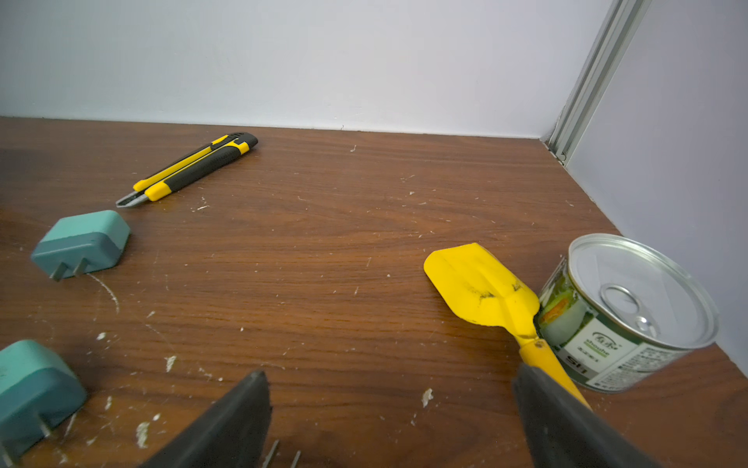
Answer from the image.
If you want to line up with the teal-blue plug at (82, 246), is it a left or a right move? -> left
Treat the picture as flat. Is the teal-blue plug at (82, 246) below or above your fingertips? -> above
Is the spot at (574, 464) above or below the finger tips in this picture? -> below
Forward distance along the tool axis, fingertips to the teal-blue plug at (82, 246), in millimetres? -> 121
